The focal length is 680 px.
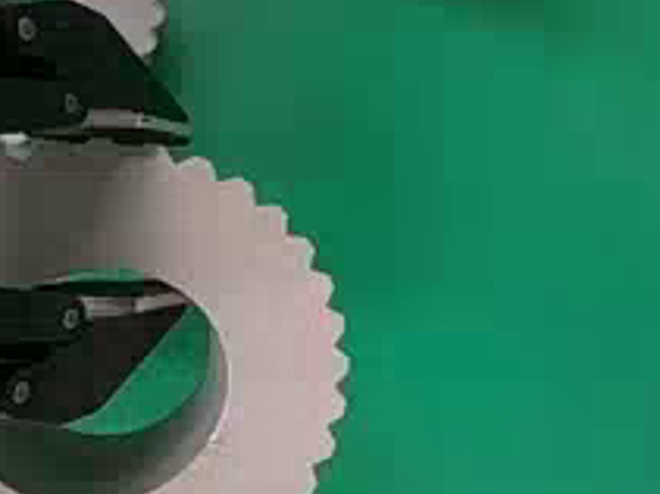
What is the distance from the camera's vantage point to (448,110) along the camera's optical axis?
1.059ft

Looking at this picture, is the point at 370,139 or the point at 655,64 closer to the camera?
the point at 370,139

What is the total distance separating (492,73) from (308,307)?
0.21 metres

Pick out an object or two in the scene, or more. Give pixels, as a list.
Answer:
- larger toothed gray ring [279,348]

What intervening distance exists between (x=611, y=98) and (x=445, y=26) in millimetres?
110

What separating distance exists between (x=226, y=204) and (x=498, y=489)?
23.9cm

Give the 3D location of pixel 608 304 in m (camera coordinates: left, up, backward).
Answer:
(-0.153, -0.033, -0.354)

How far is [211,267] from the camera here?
162 mm

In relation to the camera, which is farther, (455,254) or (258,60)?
(455,254)

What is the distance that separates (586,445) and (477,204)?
145 millimetres

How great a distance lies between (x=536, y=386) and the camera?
13.31 inches

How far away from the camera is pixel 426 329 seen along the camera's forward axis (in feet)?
1.04

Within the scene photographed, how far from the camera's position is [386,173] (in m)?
0.31

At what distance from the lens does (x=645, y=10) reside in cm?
36.5

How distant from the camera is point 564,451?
34.4 cm

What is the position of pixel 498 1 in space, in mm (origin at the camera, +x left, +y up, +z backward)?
(-86, 126, -332)

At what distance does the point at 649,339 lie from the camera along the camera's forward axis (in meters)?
0.36

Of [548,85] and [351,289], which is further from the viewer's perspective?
[548,85]
